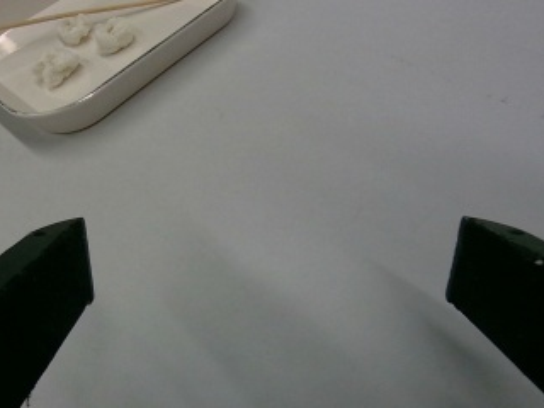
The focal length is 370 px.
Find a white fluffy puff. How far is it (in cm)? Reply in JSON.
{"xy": [113, 31], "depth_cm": 21.0}
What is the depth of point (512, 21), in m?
0.177
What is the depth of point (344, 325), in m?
0.108
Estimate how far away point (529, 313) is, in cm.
6.7
